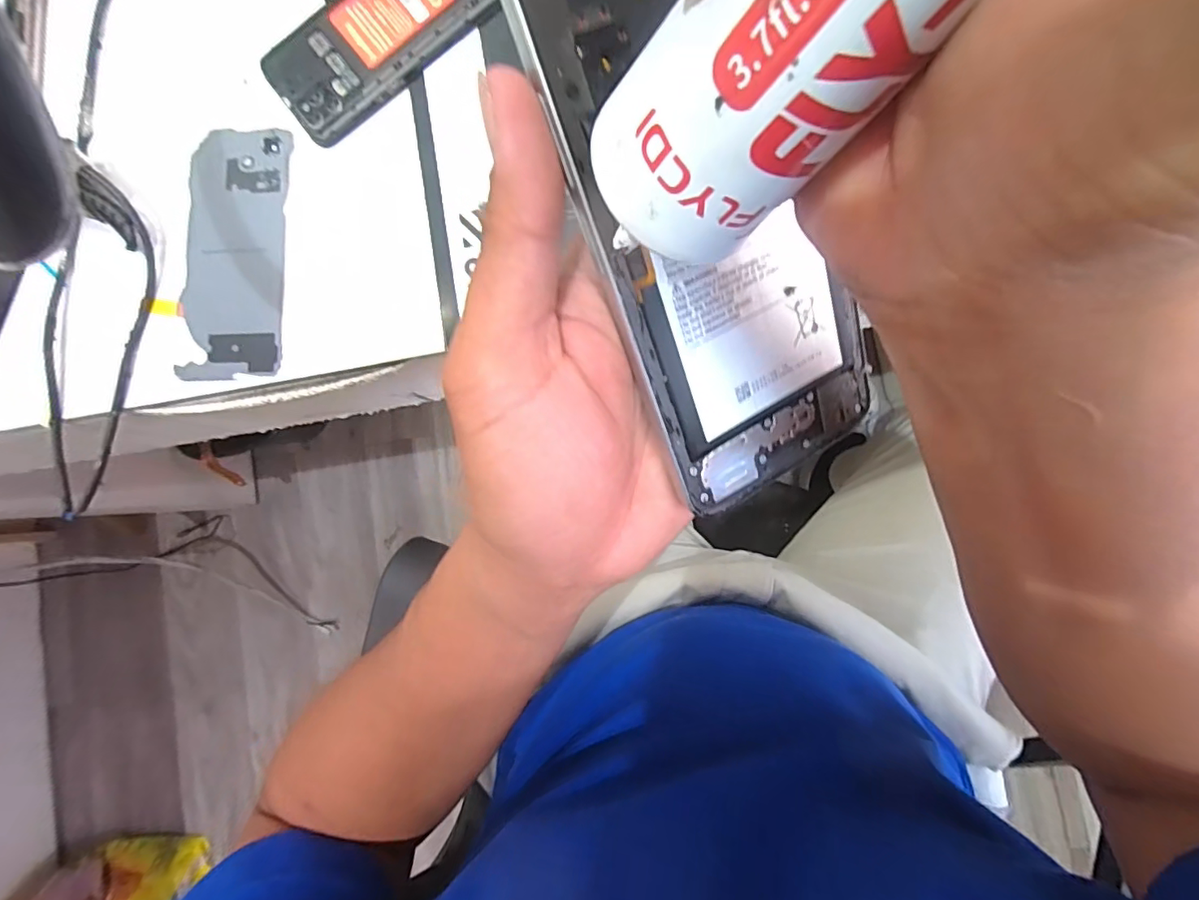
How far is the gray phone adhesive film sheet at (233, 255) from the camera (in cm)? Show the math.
Opposite edges: (242, 131), (226, 380)
Real span ≈ 15.6 cm
Span in pixels = √((242 − 226)² + (380 − 131)²) = 250 px
Focal length ≈ 540 px
Distance = focal length × real span / span in pixels = 540 × 15.6 / 250 = 33.7 cm
